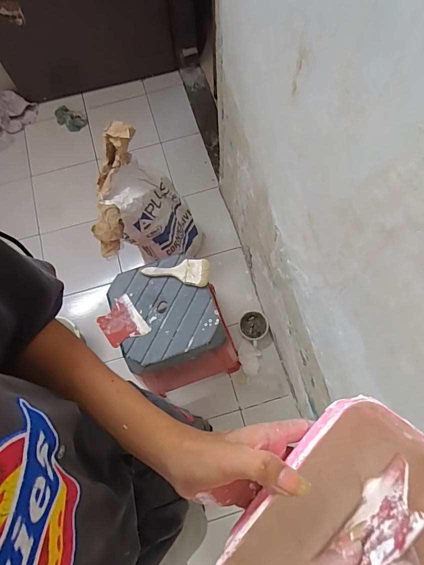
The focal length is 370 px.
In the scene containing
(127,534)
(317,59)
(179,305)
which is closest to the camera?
(127,534)

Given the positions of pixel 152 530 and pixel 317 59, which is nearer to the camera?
pixel 152 530

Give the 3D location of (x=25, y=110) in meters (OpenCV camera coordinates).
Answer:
(-0.857, -0.790, 1.691)

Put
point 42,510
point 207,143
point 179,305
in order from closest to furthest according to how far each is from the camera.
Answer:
point 42,510 < point 179,305 < point 207,143

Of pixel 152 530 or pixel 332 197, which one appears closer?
pixel 152 530

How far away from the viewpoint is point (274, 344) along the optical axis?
4.499ft

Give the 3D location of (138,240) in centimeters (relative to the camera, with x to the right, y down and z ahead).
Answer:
(-24.5, -14.1, 122.8)

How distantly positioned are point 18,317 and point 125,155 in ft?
2.832

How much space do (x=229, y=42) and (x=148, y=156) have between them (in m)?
0.808

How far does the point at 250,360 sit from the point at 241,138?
77.3cm

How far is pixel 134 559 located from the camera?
0.332 m

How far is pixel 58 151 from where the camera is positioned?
168.8 cm

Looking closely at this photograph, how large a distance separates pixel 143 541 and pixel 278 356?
1008mm

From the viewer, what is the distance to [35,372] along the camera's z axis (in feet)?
1.135

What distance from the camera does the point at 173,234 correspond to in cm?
130.0

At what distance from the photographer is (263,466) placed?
258 millimetres

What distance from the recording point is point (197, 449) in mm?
301

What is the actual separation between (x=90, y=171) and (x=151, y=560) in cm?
160.2

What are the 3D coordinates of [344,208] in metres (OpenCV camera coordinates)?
(0.187, -0.105, 0.521)

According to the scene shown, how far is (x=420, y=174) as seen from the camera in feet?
1.150

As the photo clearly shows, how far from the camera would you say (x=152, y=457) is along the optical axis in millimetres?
320

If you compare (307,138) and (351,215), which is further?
(307,138)

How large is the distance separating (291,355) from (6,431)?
39.31 inches
